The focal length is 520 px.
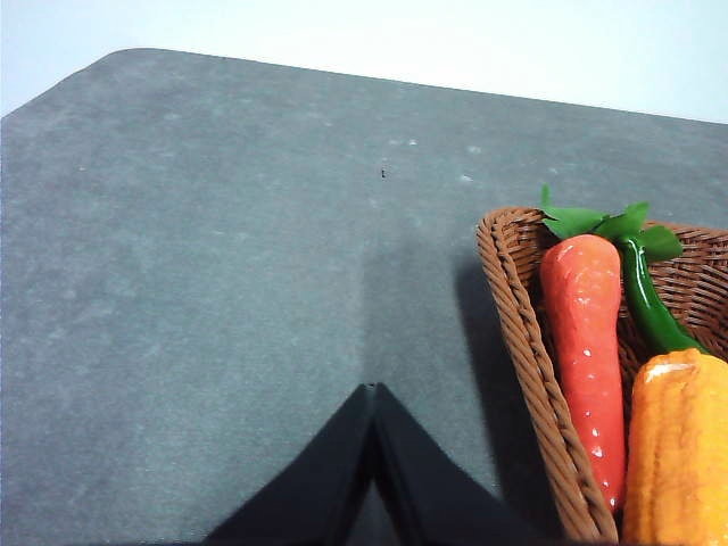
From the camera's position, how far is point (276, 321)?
30.5 cm

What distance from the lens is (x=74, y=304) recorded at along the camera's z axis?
29.5 cm

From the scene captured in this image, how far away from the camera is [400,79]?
2.315ft

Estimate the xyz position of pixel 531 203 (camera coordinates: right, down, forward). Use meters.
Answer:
(0.138, -0.063, 0.468)

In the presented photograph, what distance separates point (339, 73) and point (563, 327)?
1.829 feet

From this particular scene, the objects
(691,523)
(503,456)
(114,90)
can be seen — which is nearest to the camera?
(691,523)

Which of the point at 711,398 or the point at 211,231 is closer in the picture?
the point at 711,398

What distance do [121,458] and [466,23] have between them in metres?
0.632

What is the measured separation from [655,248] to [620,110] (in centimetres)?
50.2

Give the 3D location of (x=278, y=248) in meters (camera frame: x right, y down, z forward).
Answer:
(-0.071, -0.017, 0.363)

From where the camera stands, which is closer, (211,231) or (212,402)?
(212,402)

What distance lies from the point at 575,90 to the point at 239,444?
66.8 cm

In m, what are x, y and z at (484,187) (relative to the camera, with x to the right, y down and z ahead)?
(0.098, -0.080, 0.483)

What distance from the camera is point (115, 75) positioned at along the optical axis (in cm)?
59.2

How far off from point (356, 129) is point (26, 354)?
0.385 metres

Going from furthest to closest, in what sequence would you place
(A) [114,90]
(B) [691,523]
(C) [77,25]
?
1. (C) [77,25]
2. (A) [114,90]
3. (B) [691,523]

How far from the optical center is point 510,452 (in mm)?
251

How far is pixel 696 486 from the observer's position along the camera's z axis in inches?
7.03

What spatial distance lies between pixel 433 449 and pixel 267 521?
33 mm

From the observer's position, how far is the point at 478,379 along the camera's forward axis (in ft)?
0.943

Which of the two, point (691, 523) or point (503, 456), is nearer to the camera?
point (691, 523)

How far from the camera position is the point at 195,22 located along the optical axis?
66.5 centimetres

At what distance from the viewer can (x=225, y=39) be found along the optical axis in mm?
677
